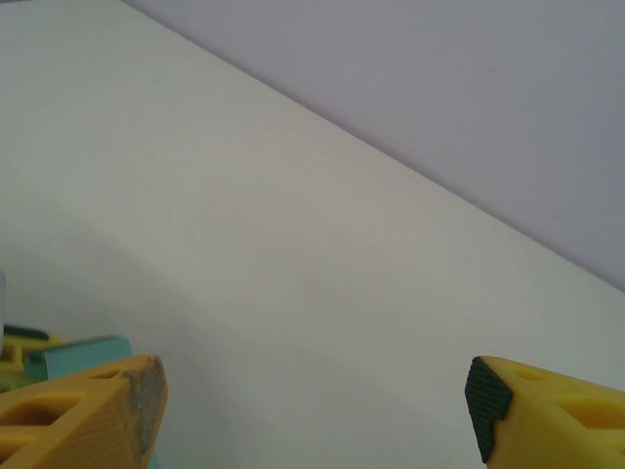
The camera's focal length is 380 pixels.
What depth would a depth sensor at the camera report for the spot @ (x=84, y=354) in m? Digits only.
0.193

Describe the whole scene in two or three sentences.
A mostly bare, pale surface fills much of the view, with a greyish-lavender area beyond its diagonal edge at the upper right. Two yellow-orange gripper fingers with dark inner pads reach in from the bottom corners. At the lower left, a teal object sits near a yellow one, both partly out of view.

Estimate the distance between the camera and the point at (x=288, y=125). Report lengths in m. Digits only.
0.572

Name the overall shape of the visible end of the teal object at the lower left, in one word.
Rectangular

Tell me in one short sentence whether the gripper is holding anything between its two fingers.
No, there is nothing between the gripper's fingers.

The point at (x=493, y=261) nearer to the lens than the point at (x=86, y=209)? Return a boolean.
False

